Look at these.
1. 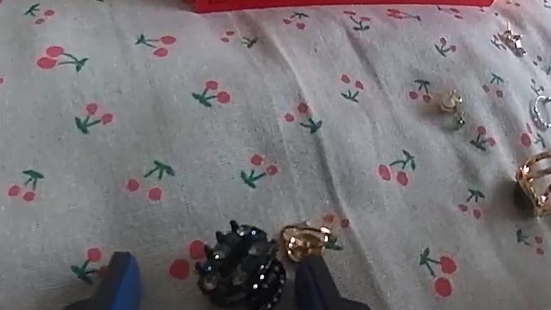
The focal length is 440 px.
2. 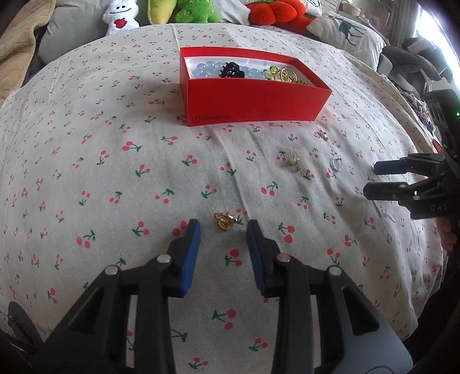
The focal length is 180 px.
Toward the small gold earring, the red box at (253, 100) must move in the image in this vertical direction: down.
